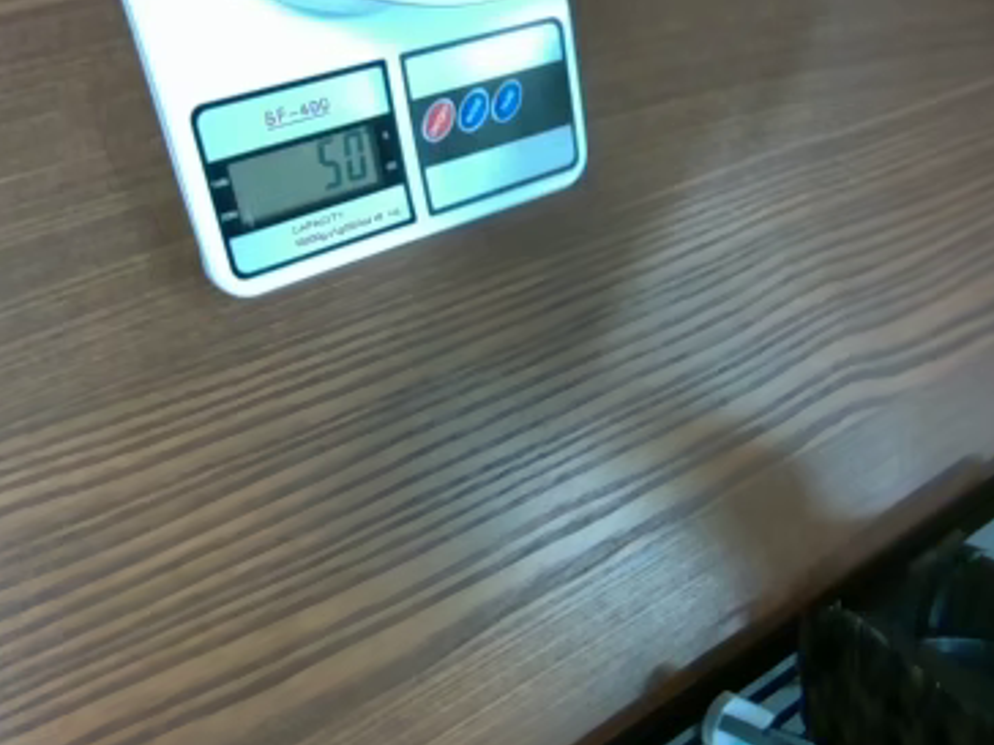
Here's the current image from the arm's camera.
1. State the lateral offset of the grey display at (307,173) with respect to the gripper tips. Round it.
3 cm left, approximately.
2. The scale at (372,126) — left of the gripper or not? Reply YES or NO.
YES
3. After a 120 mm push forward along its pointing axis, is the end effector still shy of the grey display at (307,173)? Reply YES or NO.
YES
